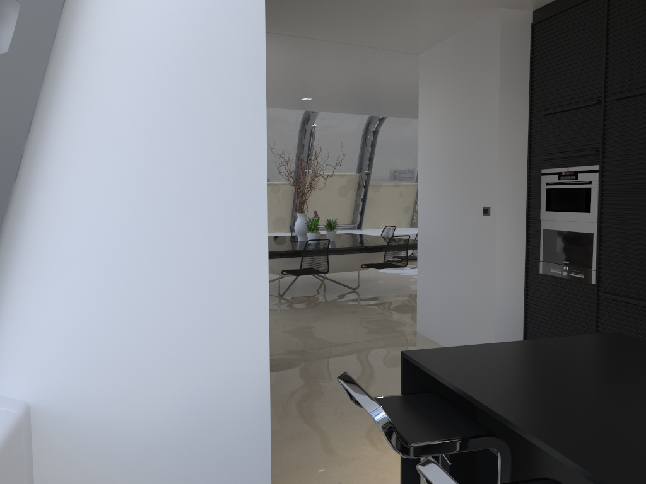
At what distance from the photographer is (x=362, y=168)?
38.4 ft

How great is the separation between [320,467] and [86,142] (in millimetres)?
2012

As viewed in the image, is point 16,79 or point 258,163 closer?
point 16,79

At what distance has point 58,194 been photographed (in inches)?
87.5

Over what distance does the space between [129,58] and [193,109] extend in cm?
32

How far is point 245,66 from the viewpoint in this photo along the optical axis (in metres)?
2.37

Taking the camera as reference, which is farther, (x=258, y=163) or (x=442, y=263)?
(x=442, y=263)

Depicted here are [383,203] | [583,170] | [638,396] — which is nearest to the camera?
[638,396]

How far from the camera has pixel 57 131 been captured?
7.23 ft

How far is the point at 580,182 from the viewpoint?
12.9 feet

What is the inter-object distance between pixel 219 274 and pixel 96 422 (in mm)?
791

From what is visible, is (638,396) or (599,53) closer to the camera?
(638,396)

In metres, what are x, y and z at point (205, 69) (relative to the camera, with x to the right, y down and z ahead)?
(-0.49, -0.72, 2.33)

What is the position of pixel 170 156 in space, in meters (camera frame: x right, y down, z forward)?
(-0.63, -0.35, 2.32)

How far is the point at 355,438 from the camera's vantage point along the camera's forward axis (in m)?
3.37

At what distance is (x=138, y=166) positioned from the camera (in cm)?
229

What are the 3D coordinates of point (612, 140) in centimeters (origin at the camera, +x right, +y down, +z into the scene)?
(189, -66, 366)

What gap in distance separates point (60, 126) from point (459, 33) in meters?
3.81

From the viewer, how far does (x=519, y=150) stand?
4473 millimetres

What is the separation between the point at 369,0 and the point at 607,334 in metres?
2.95

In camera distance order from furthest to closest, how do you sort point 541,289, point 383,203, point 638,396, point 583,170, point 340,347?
1. point 383,203
2. point 340,347
3. point 541,289
4. point 583,170
5. point 638,396

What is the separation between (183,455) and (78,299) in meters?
0.81

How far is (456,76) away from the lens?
5.03m
